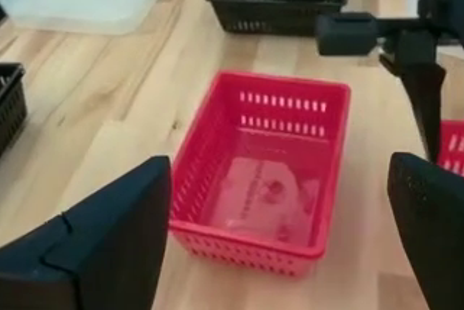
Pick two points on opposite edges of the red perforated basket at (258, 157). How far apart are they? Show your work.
True size ~ 15.3 cm
Edges: (241, 264), (270, 76)
Apparent size = sqrt((270 - 241)**2 + (264 - 76)**2) = 190 px
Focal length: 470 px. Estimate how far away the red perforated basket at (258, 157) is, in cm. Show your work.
Distance from the camera = focal length * true size / apparent size = 470 * 15.3 / 190 = 37.8 cm
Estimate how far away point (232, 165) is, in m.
0.40
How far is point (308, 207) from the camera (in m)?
0.37
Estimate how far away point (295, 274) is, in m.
0.32
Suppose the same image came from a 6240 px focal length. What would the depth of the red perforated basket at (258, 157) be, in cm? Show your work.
Distance from the camera = focal length * true size / apparent size = 6240 * 15.3 / 190 = 502.5 cm
